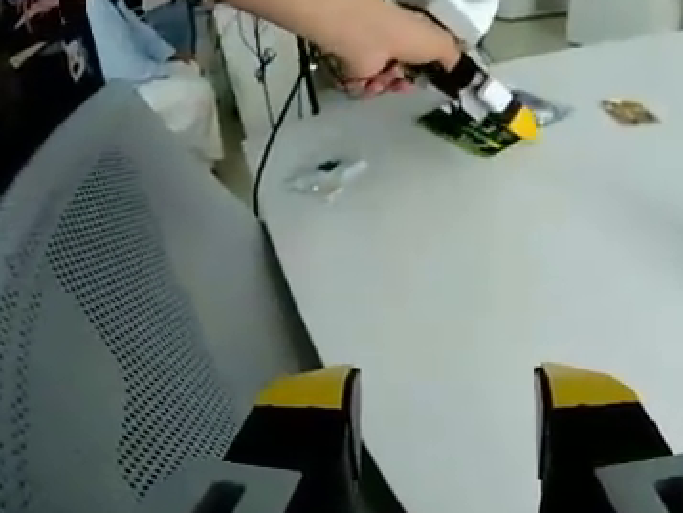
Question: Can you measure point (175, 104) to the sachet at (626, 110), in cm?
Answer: 152.1 centimeters.

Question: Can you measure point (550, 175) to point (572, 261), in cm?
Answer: 11.1 centimeters.

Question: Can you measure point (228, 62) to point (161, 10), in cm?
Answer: 76.4 centimeters.

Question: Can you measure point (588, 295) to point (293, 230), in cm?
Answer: 24.0 centimeters.

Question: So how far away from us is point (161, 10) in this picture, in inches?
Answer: 71.9 inches.

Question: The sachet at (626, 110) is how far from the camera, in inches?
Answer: 15.3 inches.

